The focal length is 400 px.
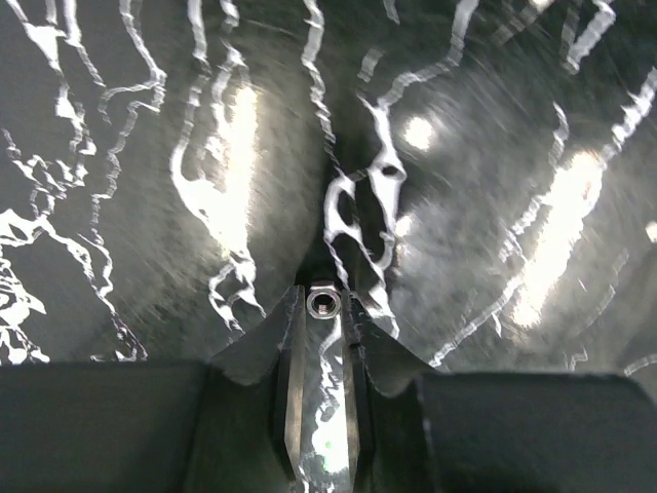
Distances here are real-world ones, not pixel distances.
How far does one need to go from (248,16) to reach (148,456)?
0.405 feet

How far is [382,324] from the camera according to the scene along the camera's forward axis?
6.19 inches

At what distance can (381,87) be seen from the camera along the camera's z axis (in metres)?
0.125

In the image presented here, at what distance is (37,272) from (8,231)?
0.018m

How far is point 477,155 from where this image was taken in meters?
0.132

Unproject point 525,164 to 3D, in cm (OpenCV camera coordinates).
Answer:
(6.5, -2.8, 13.3)

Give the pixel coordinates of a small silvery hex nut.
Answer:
(323,302)

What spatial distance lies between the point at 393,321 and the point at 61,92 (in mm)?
140

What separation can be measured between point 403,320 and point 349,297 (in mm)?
29

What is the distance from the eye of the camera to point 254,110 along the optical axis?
0.129 m

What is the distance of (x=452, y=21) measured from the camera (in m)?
0.118

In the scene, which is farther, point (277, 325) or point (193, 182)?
point (193, 182)

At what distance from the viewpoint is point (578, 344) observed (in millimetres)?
158

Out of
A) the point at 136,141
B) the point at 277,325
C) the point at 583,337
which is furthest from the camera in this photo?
the point at 583,337

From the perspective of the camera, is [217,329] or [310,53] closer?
[310,53]

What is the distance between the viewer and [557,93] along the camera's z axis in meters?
0.124

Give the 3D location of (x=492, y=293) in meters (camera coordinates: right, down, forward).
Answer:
(0.061, 0.016, 0.151)

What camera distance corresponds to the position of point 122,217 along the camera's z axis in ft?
0.473
